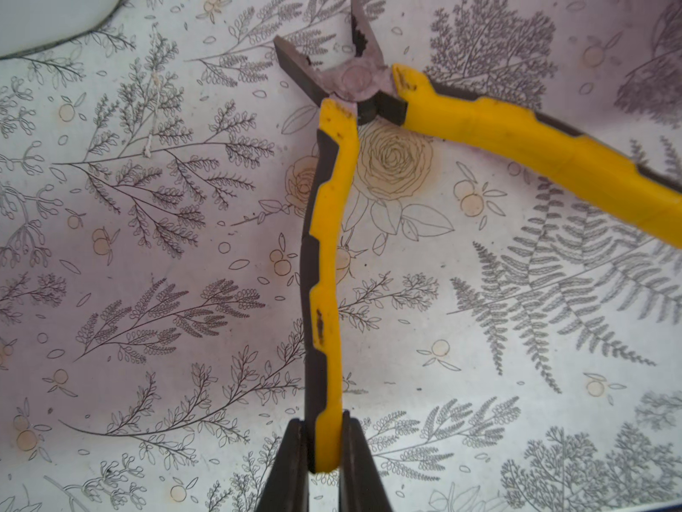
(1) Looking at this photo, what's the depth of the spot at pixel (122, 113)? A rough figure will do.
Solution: Approximately 5 inches.
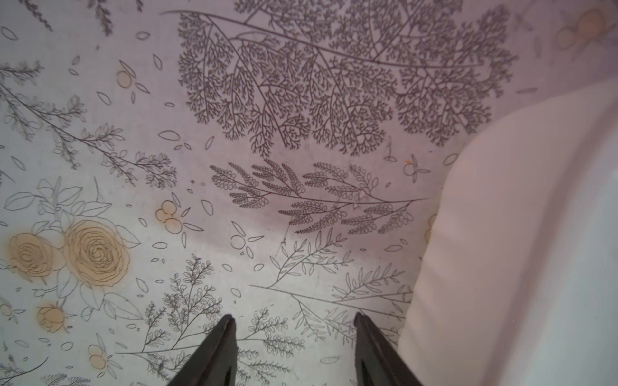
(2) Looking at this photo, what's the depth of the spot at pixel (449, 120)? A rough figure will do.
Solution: Approximately 4 inches.
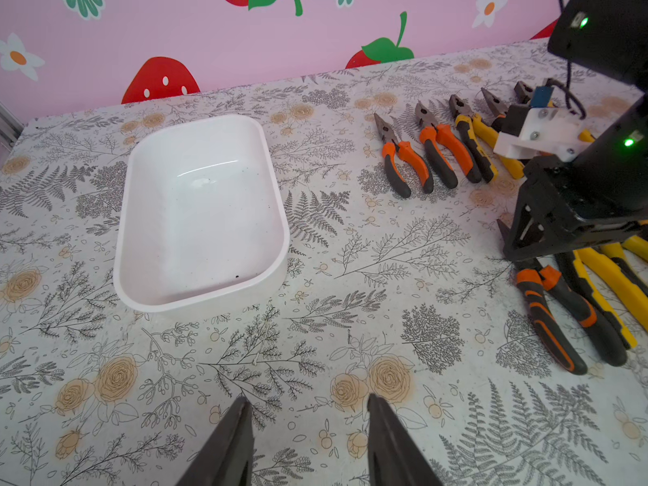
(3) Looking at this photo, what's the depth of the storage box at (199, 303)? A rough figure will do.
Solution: Approximately 9 inches.
